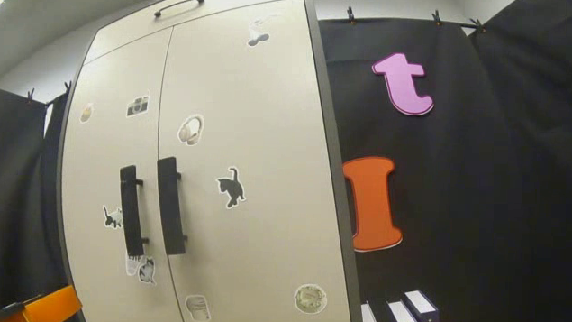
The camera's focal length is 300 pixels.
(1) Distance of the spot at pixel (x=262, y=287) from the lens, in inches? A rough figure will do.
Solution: 14 in.
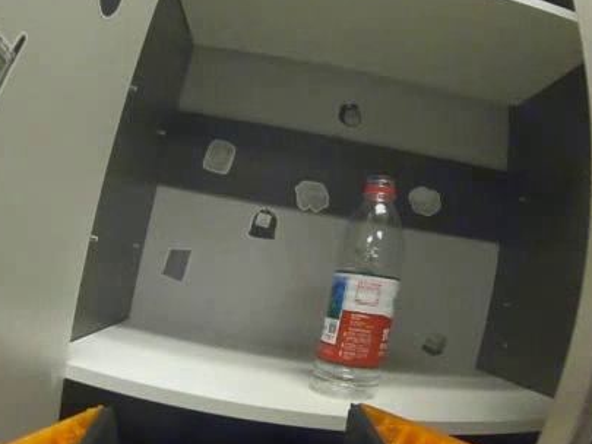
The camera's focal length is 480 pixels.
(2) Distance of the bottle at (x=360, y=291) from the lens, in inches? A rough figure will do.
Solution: 16 in.
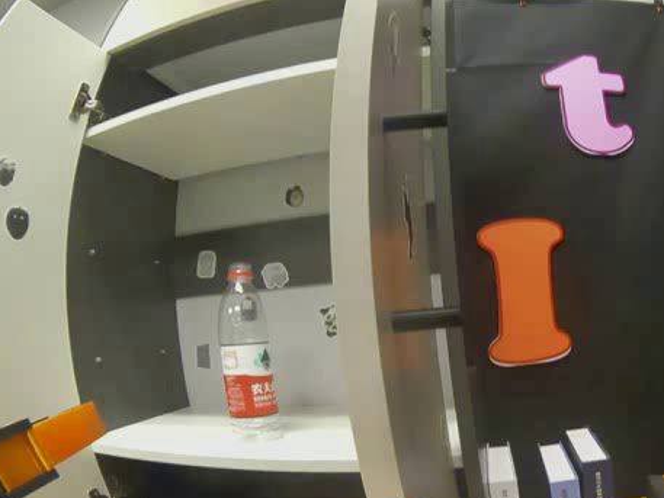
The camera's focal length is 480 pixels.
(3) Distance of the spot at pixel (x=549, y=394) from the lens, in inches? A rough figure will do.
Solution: 31 in.
